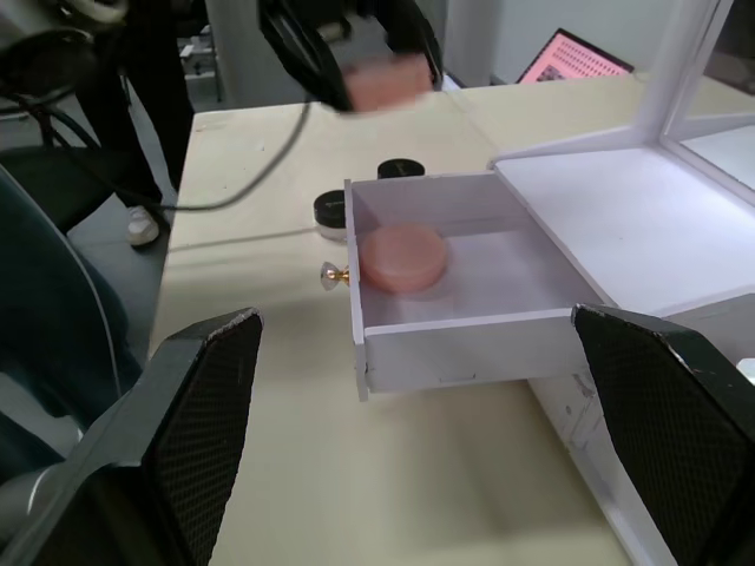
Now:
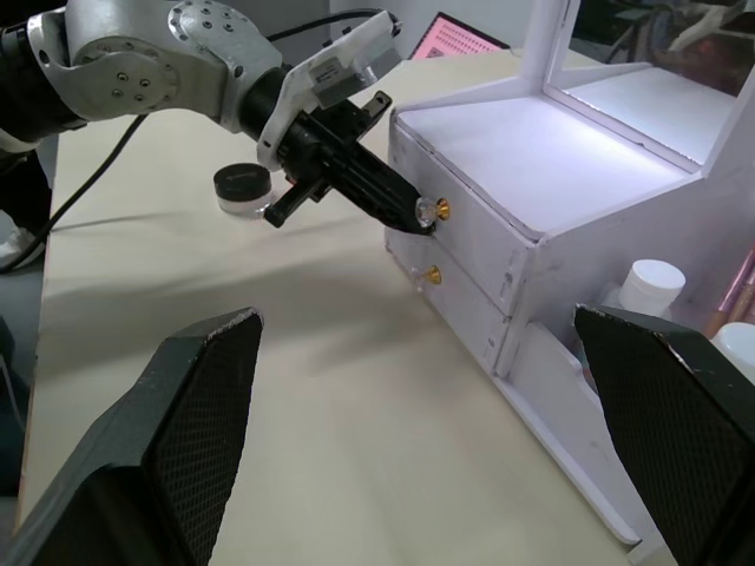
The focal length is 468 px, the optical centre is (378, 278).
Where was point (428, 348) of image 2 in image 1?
[503, 402]
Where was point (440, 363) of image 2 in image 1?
[513, 420]
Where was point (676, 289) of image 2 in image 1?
out of view
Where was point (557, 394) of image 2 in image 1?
hidden
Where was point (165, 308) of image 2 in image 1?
hidden
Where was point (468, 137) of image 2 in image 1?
[568, 193]
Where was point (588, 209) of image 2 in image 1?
[692, 291]
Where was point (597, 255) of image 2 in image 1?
hidden
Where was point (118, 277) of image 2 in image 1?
[221, 291]
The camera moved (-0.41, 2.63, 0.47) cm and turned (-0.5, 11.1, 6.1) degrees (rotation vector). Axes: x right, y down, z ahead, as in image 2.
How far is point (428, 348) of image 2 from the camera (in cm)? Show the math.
In image 1: (503, 402)
Lens distortion: small
Corrected for the turn = (503, 402) rotated by (0.5, -11.1, -6.1) degrees = (421, 385)
Parallax in y = 385 - 348 = 37 px
Pixels from centre = 385 - 278 = 107 px
Depth = (focal length · move down - pixels from centre · move ahead) / parallax = (468 · 2.63 - 107 · 0.47) / 37 = (1230.84 - 50.29) / 37 = 1180.55 / 37 = 31.9 cm
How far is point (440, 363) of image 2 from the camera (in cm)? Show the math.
In image 1: (513, 420)
Lens distortion: small
Corrected for the turn = (513, 420) rotated by (0.5, -11.1, -6.1) degrees = (432, 400)
Parallax in y = 400 - 363 = 37 px
Pixels from centre = 400 - 278 = 122 px
Depth = (focal length · move down - pixels from centre · move ahead) / parallax = (468 · 2.63 - 122 · 0.47) / 37 = (1230.84 - 57.34) / 37 = 1173.5 / 37 = 31.7 cm
